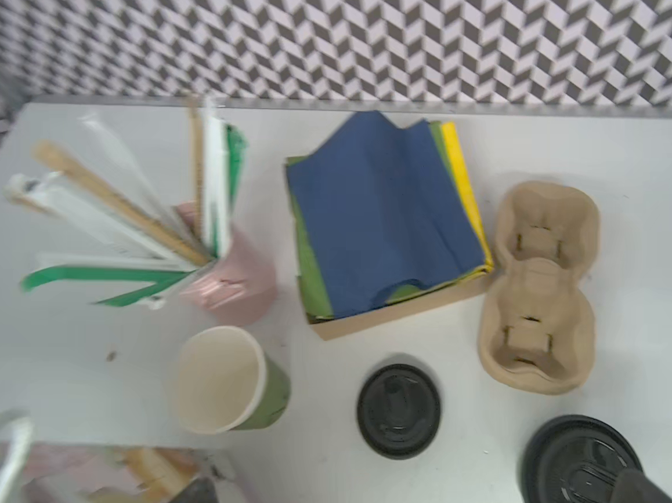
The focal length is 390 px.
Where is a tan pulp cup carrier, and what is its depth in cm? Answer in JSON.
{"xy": [536, 340], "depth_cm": 40.0}
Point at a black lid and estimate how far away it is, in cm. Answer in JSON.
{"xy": [575, 458], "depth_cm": 28.3}
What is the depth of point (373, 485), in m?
0.392
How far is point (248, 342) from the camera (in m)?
0.389
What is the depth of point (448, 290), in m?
0.420
